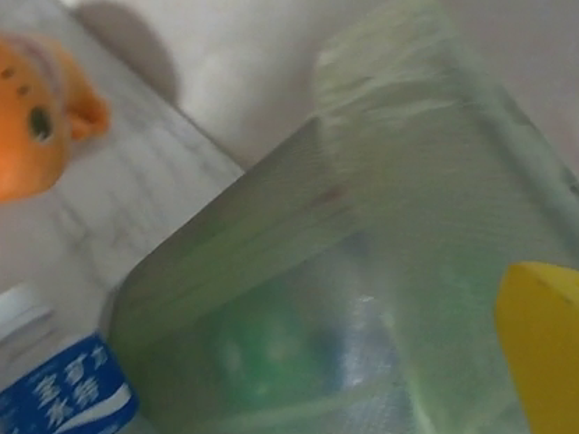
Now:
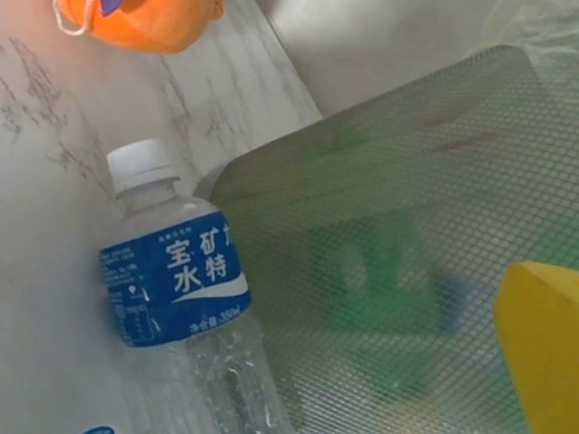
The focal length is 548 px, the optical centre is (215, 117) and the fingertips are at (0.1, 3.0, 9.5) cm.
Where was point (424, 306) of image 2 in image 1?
[304, 371]
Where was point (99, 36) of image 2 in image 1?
out of view
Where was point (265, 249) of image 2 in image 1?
[159, 348]
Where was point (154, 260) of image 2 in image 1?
[28, 402]
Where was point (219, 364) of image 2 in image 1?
out of view
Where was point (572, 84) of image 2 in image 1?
[344, 154]
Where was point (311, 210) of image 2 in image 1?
[193, 301]
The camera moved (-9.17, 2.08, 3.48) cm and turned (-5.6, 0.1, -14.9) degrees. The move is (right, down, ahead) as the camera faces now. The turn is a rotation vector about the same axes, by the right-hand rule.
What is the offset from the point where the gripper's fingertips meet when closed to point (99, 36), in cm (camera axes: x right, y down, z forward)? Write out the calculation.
Same point in image 1: out of view, so can't triangulate
Depth ≈ 28.5 cm
Right of the camera = (x - centre x) × depth / focal length = (99 - 215) × 28.5 / 548 = -6.0 cm
Down from the camera = (y - centre y) × depth / focal length = (36 - 117) × 28.5 / 548 = -4.2 cm
Offset = (right, down, depth) - fingertips = (-6.0, -4.2, 28.5) - (0.1, 3.0, 9.5) = (-6.1, -7.2, 19.0) cm
Between the fingers? no
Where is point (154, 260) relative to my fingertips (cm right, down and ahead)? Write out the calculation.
Same point in image 1: (28, 402)
Lens distortion: small
With the camera's turn undone = (28, 402) rotated by (5.6, -0.1, 14.9) degrees = (-23, 283)
Disparity in x = -23 - 154 = -177 px
Pixels from centre = -23 - 215 = -238 px
Depth = (focal length × move right - pixels from centre × move ahead) / disparity = (548 × (-9.17) - (-238) × 3.48) / (-177) = (-5025.16 - (-828.24)) / (-177) = -4196.92 / (-177) = 23.7 cm
Right of the camera = (x - centre x) × depth / focal length = (154 - 215) × 23.7 / 548 = -2.6 cm
Down from the camera = (y - centre y) × depth / focal length = (260 - 117) × 23.7 / 548 = 6.2 cm
Offset = (right, down, depth) - fingertips = (-2.6, 6.2, 23.7) - (0.1, 3.0, 9.5) = (-2.7, 3.2, 14.2) cm
Between the fingers? no
